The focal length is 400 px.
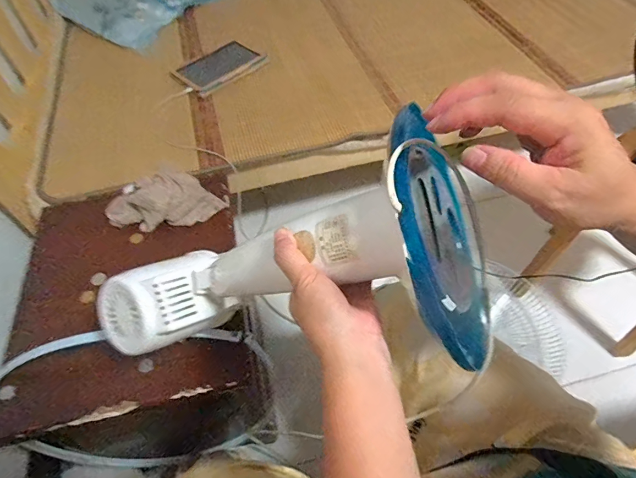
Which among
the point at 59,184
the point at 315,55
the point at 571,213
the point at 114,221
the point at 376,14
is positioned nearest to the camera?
the point at 571,213

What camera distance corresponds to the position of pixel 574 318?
41.19 inches

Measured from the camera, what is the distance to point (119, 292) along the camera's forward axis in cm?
42.3

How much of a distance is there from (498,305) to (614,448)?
0.640m

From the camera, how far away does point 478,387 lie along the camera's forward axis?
1.595 ft

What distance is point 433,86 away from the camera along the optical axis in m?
1.071

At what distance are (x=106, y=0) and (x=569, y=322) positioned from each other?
1664 millimetres

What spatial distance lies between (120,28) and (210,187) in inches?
35.13

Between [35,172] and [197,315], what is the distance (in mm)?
734

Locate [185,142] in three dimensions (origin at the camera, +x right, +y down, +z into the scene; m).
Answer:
(-0.322, -0.234, 0.962)

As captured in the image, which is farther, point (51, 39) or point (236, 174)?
point (51, 39)

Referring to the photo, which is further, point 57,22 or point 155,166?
point 57,22

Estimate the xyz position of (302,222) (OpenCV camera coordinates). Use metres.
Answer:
(-0.013, -0.014, 0.333)

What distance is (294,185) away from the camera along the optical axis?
127.6cm

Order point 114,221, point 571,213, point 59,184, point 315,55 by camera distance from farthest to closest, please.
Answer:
point 315,55, point 59,184, point 114,221, point 571,213

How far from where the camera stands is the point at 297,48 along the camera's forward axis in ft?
3.903

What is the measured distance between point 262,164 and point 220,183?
0.245 m

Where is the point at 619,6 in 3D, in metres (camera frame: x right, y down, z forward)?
(0.913, -0.703, 1.203)

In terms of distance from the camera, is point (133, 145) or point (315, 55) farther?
point (315, 55)

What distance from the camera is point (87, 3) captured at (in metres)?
1.235

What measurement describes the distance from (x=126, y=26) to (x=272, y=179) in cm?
76.0

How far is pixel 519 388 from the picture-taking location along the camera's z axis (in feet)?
1.570

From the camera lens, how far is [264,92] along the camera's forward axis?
1.077m
